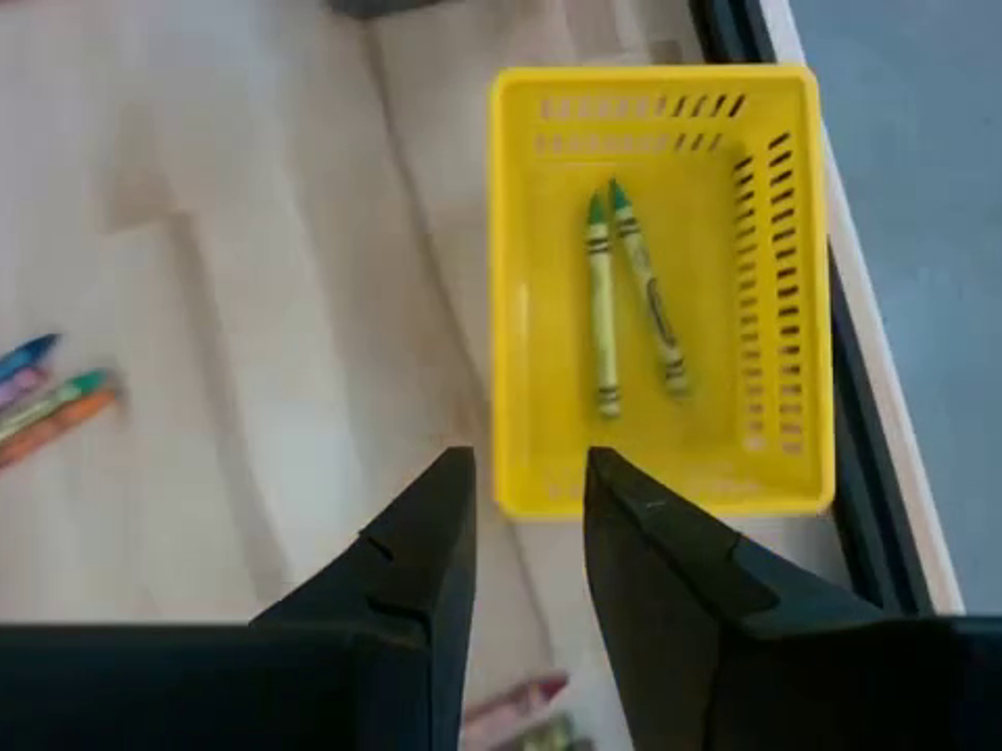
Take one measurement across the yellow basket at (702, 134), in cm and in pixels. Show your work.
Physical span ≈ 11.4 cm
Edge pixels: (491, 294), (827, 288)
Apparent span = sqrt((827 - 491)^2 + (294 - 288)^2) = 336 px
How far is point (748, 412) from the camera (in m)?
0.268
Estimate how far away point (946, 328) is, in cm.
110.3
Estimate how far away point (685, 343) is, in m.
0.278
